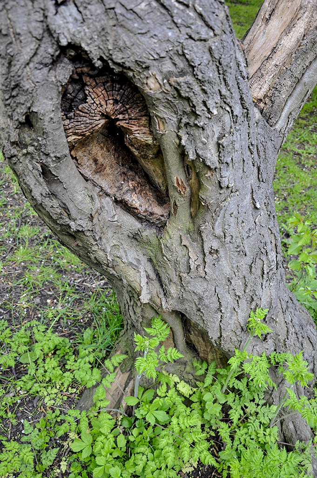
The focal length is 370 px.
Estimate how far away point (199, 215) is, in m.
0.597
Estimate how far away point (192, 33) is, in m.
0.457
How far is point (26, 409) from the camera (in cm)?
87.3
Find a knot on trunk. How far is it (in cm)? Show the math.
Pixel: (115, 142)
Edges: (77, 69), (160, 224)
Apparent size = √((160 - 77)² + (224 - 69)²) = 176 px
Physical size ≈ 27.0 cm
Distance = focal length × physical size / apparent size = 370 × 27.0 / 176 = 56.8 cm
